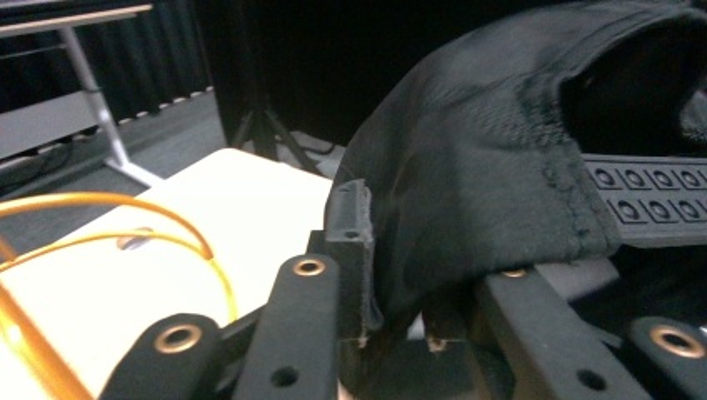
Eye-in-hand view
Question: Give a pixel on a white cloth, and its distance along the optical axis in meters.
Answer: I don't see a white cloth.

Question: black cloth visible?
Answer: Yep

